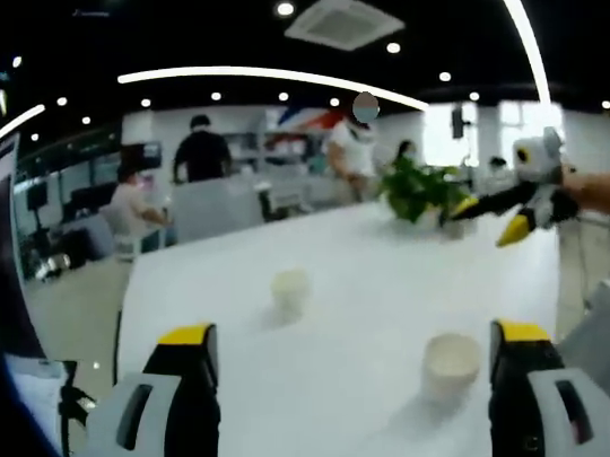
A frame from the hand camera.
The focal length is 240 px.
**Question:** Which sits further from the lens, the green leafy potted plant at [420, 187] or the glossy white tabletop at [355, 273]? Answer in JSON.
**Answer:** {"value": "green leafy potted plant"}

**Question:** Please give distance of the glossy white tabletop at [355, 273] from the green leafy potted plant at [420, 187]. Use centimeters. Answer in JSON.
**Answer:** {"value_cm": 38.9}

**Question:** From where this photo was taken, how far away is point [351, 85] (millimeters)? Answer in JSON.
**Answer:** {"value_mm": 4002}

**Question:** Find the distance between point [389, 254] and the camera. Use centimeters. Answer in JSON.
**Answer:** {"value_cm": 73.5}

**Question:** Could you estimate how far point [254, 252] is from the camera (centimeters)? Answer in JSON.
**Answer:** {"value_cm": 85.8}

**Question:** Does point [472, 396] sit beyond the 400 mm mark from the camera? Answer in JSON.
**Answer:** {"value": false}

